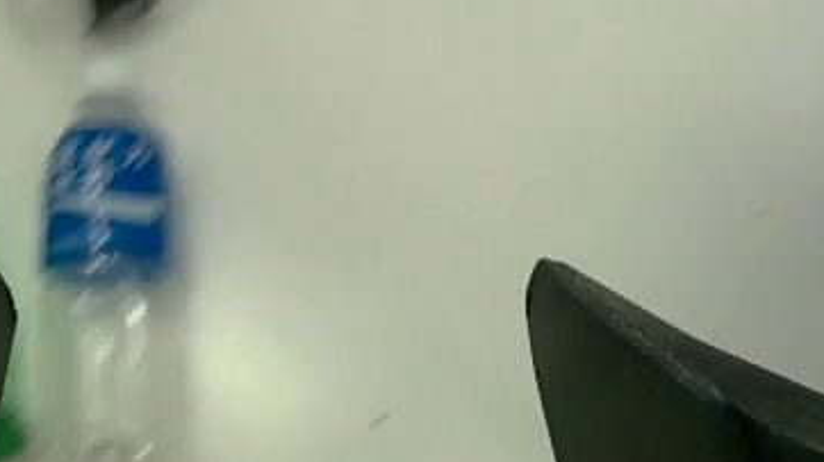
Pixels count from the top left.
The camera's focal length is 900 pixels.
**Question:** Is the width of the blue label smaller than 0.04 m? Answer yes or no.
**Answer:** no

**Question:** Determine whether the blue label must move left or right to become horizontally centred in the image.
**Answer:** right

